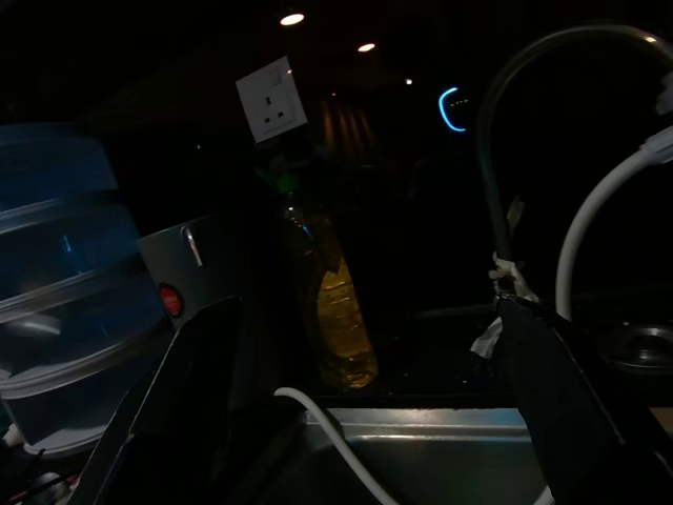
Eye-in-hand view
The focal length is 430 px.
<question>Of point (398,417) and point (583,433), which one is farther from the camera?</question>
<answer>Point (398,417).</answer>
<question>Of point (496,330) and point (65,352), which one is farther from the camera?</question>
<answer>Point (65,352).</answer>
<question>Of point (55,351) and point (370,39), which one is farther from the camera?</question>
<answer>Point (55,351).</answer>
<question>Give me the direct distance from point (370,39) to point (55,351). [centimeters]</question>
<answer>58.5 centimetres.</answer>
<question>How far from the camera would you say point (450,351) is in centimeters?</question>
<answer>50.7 centimetres.</answer>
